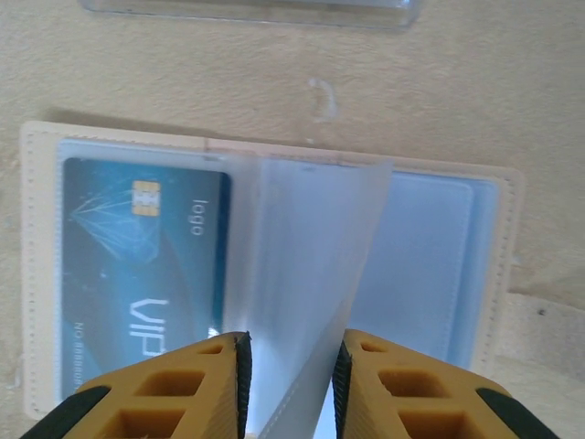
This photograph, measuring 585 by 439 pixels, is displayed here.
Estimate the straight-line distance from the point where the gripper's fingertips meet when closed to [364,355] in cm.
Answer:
2.4

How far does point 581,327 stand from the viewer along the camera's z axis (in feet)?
0.399

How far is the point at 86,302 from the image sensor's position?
0.125 m

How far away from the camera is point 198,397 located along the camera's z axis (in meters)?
0.061

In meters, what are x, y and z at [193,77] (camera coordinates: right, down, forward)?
(-0.032, -0.046, 0.117)

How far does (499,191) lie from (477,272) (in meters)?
0.027

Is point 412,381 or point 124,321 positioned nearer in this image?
point 412,381

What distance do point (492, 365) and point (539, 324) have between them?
21 millimetres

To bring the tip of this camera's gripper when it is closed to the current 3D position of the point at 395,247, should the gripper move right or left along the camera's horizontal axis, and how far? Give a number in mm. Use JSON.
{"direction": "right", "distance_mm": 34}

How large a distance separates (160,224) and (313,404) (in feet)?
0.236

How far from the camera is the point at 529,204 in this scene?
0.386 ft

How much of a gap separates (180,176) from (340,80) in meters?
0.060

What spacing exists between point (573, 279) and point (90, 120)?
0.562 feet

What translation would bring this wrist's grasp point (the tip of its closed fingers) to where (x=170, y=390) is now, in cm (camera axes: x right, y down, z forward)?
(-2.5, 0.2, -2.0)

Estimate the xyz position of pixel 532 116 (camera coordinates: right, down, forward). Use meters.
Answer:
(0.078, -0.032, 0.114)

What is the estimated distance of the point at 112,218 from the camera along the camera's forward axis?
0.390ft

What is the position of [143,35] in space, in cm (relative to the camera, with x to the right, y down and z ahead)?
(-4.8, -5.9, 11.6)

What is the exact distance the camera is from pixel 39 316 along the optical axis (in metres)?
0.130

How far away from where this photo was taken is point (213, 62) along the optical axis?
0.116 m

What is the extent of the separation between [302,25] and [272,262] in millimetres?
77

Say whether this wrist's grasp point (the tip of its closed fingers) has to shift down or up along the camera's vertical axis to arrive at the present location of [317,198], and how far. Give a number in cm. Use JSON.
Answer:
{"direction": "up", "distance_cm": 4.0}

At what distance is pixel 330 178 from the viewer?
0.387ft

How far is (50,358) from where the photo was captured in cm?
13.2
